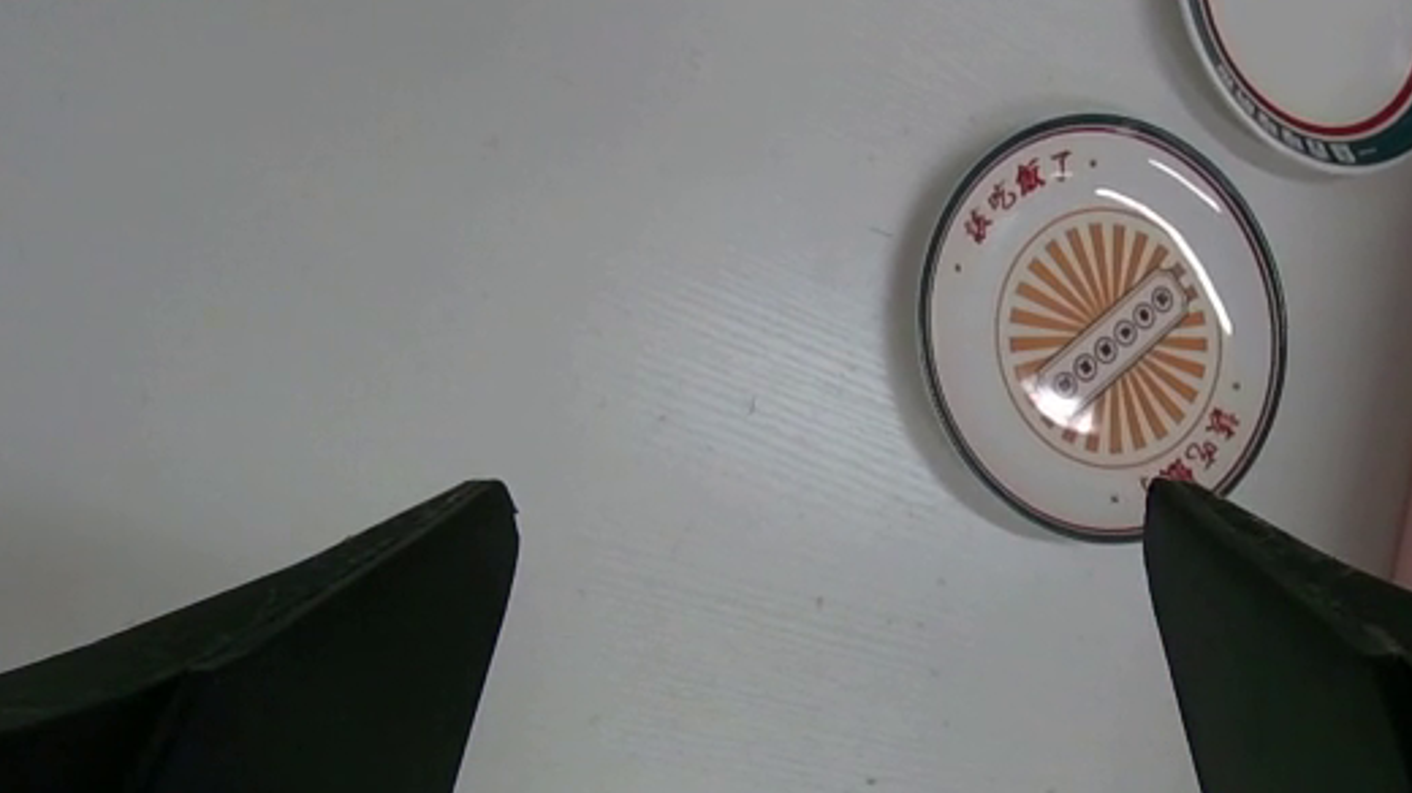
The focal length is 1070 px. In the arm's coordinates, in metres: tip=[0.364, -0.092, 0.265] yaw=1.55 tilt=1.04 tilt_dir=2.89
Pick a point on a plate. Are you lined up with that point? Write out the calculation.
Plate: at (1101, 316)
Going straight down, the gripper lands at: (599, 501)
Error right in the image ≈ 0.207 m
Error up in the image ≈ 0.076 m
Image right, in the arm's axes = (cos(yaw), sin(yaw)) = (cos(1.55), sin(1.55)) = (0.021, 1.000)
Image up, in the arm's axes = (-sin(yaw), cos(yaw)) = (-1.000, 0.021)
Move = error right · image right + error up · image up = 0.207 · (0.021, 1.000) + 0.076 · (-1.000, 0.021) = (-0.072, 0.209) m
New position = tip + move = (0.364, -0.092) + (-0.072, 0.209) = (0.292, 0.117) m
Length of the move = √((-0.072)² + 0.209²) = 0.221 m
Lined up (within 0.02 m)? 0.221 ≥ 0.02, so no
